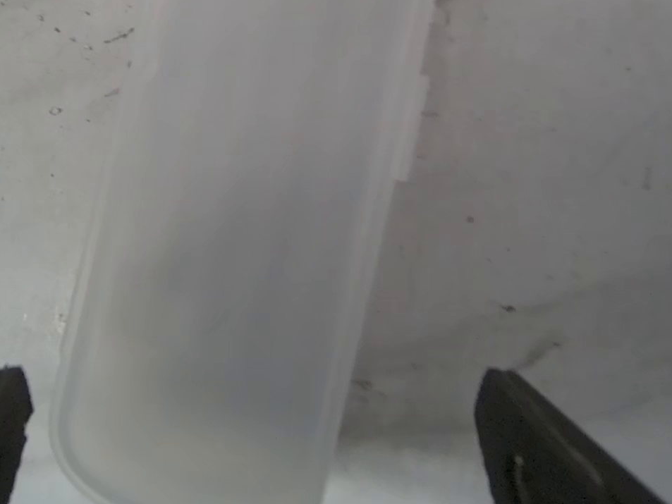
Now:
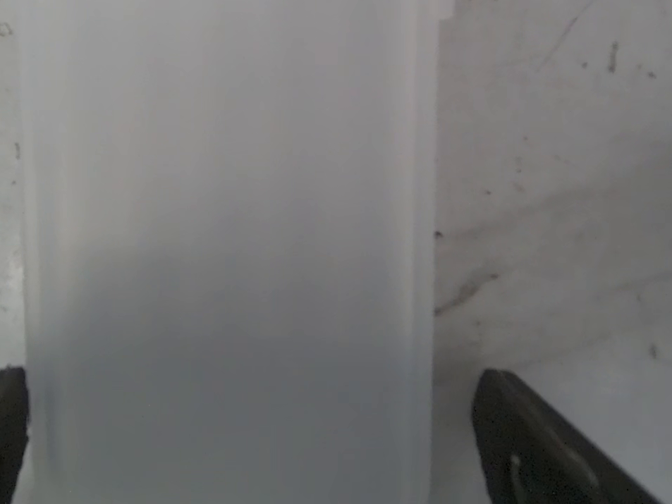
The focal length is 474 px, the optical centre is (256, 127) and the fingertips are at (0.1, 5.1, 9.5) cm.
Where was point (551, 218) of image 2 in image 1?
[601, 300]
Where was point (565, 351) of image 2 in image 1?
[616, 408]
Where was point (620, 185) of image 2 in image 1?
[656, 277]
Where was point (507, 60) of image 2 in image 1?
[564, 174]
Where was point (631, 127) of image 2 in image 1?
[663, 232]
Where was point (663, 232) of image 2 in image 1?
out of view
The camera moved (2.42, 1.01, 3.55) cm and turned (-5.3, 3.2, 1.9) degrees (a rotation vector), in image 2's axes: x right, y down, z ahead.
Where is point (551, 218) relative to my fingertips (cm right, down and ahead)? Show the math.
Match in image 1: (601, 300)
Lens distortion: small, but non-square pixels can throw off triangulation
Depth ~ 9.6 cm
Right of the camera = (x - centre x) * depth / focal length = (551 - 256) * 9.6 / 474 = 6.0 cm
Down from the camera = (y - centre y) * depth / focal length = (218 - 127) * 9.6 / 474 = 1.8 cm
From the fingertips = (right, down, depth) - fingertips = (6.0, 1.8, 9.6) - (0.1, 5.1, 9.5) = (5.9, -3.3, 0.1) cm
If I closed now, would that point be between the fingertips? no
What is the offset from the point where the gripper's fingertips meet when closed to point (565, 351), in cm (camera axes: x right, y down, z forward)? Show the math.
Match in image 1: (616, 408)
Lens distortion: small, but non-square pixels can throw off triangulation
Depth ~ 9.6 cm
Right of the camera ~ 6.3 cm
Down from the camera ~ 4.3 cm
From the fingertips = (right, down, depth) - fingertips = (6.3, 4.3, 9.6) - (0.1, 5.1, 9.5) = (6.2, -0.8, 0.1) cm
If I closed now, would that point be between the fingertips? no
